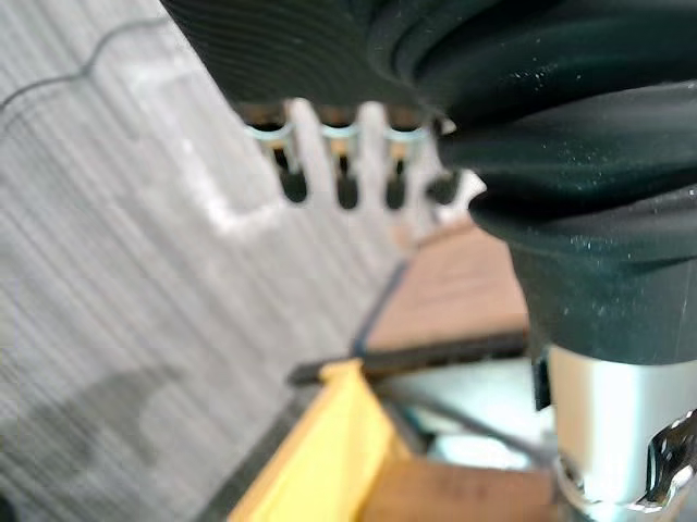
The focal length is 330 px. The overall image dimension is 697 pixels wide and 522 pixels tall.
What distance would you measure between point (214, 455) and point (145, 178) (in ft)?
1.74

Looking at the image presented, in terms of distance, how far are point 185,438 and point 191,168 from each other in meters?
0.53

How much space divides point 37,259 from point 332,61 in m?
0.63

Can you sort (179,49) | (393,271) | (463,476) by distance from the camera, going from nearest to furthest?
1. (463,476)
2. (179,49)
3. (393,271)

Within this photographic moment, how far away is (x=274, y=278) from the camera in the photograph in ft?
2.64

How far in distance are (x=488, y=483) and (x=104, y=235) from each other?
0.72m

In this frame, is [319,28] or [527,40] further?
[319,28]

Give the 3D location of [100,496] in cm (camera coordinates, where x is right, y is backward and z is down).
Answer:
(-37.5, -47.7, 32.8)

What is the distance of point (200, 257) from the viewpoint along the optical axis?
680 mm

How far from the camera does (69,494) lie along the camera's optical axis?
0.45 meters

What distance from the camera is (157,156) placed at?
2.140 feet

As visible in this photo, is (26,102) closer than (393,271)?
Yes

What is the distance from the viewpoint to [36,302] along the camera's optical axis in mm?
479

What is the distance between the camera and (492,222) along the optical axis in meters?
0.06

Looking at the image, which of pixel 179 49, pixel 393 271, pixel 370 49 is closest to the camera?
pixel 370 49

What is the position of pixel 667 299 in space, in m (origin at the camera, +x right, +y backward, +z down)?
(0.043, -0.046, 0.004)

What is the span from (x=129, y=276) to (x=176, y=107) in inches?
15.09

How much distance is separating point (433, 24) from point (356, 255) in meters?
1.01

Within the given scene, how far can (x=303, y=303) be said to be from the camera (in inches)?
33.46

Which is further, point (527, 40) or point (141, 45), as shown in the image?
point (141, 45)

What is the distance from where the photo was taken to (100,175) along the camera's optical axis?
57.4 centimetres

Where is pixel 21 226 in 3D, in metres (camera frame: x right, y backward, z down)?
(-0.498, -0.484, -0.067)

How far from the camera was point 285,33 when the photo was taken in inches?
2.93
